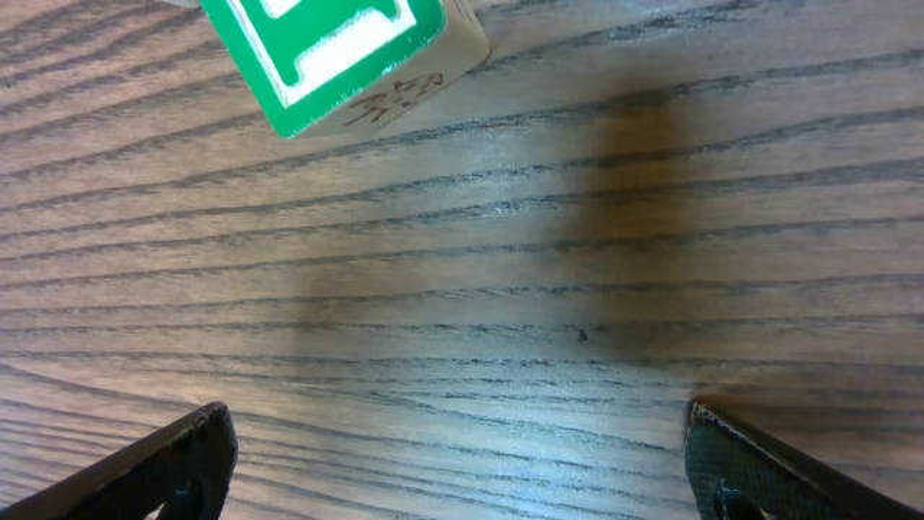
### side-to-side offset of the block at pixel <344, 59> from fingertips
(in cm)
left: 1.5 cm

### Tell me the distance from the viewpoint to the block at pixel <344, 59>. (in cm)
6.3 cm

